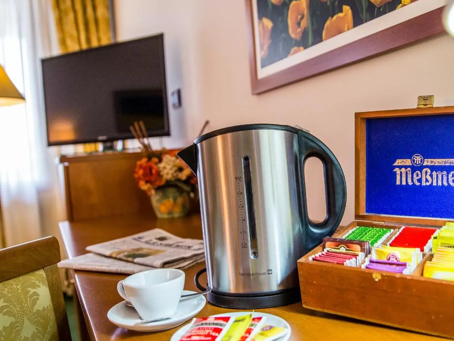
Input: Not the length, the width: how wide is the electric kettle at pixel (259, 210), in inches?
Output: 7.6
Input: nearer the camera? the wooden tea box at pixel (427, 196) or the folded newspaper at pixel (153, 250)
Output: wooden tea box
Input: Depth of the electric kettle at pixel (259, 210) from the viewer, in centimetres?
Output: 68.5
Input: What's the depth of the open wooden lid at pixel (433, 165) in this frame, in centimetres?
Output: 75.4
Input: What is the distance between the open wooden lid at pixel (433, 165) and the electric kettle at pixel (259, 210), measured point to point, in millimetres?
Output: 277
